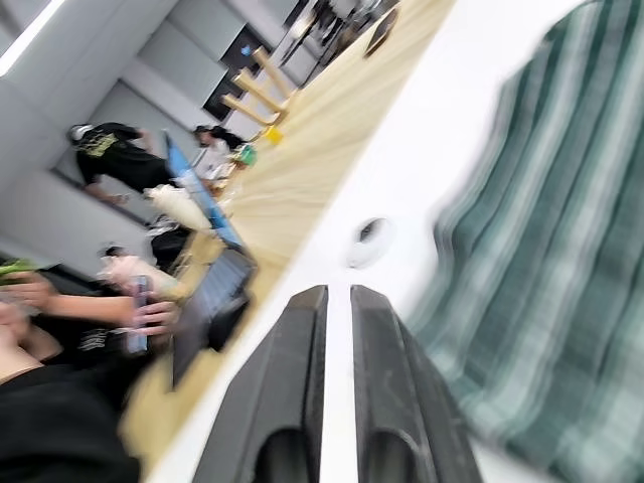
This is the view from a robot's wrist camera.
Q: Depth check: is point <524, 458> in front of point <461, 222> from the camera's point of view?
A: yes
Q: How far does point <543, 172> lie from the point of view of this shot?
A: approx. 197 mm
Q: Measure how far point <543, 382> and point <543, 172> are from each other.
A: approx. 133 mm
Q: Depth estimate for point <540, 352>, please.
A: approx. 147 mm
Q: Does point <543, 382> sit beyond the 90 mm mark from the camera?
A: yes
